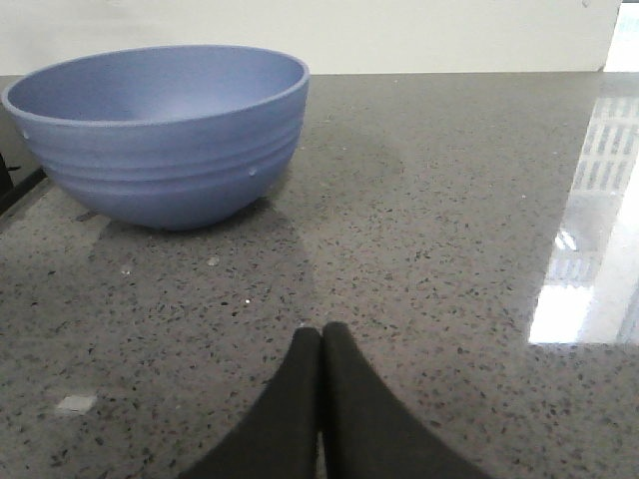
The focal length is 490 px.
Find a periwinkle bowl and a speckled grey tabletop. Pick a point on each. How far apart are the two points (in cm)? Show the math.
Periwinkle bowl: at (161, 135), depth ≈ 19.5 cm
Speckled grey tabletop: at (439, 220), depth ≈ 27.2 cm
Offset across the image ≈ 13.3 cm
Depth offset = 27.2 − 19.5 = 7.7 cm
Total distance = √(offset across the image² + depth offset²) = √(13.3² + 7.7²) = 15.4 cm
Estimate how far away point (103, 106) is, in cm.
29.6
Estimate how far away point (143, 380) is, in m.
0.177
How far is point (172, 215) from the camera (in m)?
0.231
